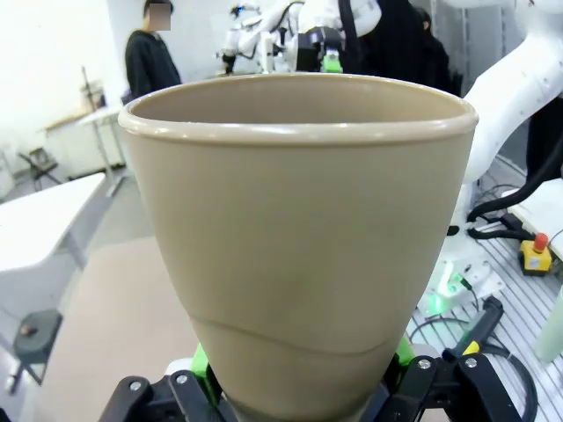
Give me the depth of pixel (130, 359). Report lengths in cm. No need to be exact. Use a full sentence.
In this image, the depth of pixel (130, 359) is roughly 43 centimetres.
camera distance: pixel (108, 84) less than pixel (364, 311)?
No.
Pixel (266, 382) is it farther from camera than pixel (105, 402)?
No.
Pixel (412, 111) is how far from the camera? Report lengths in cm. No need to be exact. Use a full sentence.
Pixel (412, 111) sits 9 centimetres from the camera.
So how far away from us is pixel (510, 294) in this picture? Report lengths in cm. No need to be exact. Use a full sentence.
The z-distance from the camera to pixel (510, 294) is 59 centimetres.
